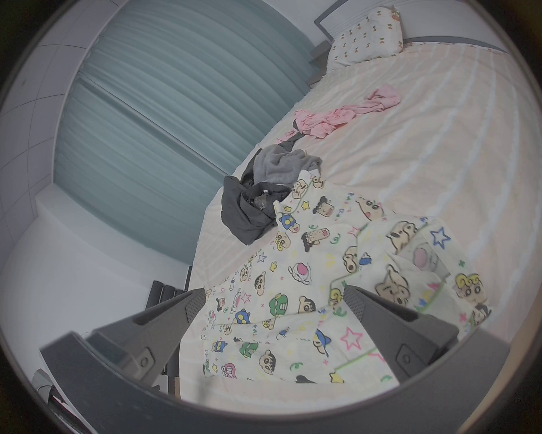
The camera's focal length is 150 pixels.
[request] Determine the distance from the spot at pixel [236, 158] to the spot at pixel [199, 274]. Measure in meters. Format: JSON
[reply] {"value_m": 1.217}
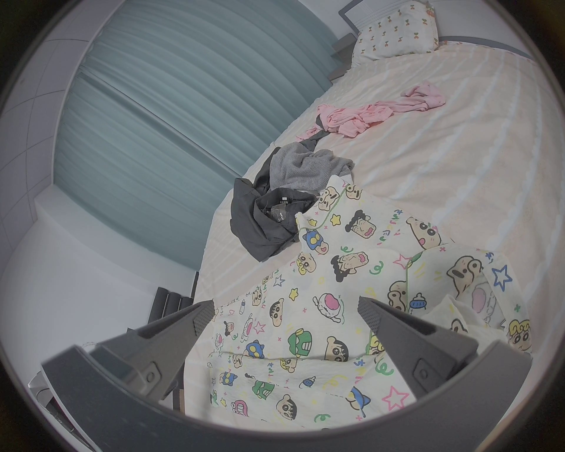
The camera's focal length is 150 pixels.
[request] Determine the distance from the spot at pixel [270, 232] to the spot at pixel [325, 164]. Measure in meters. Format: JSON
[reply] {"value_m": 0.189}
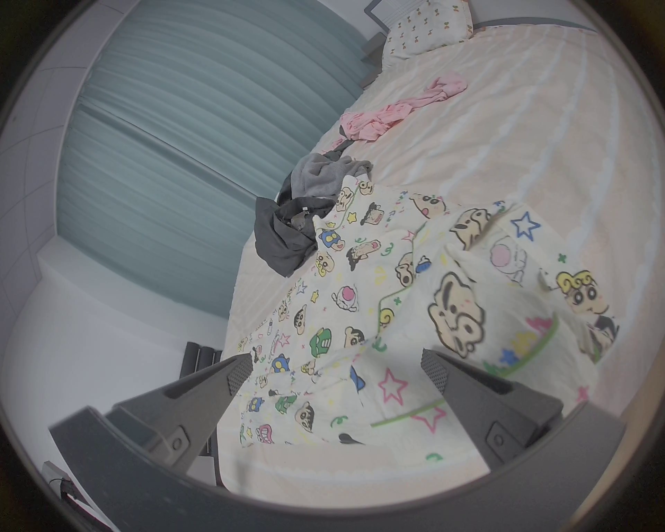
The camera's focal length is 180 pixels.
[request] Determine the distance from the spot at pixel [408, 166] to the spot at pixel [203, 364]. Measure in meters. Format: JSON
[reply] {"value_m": 2.376}
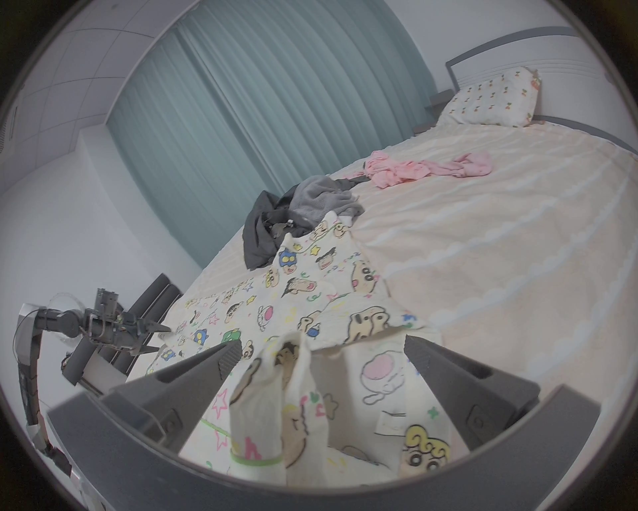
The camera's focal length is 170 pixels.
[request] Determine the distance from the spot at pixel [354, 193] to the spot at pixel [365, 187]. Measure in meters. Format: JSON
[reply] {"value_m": 0.047}
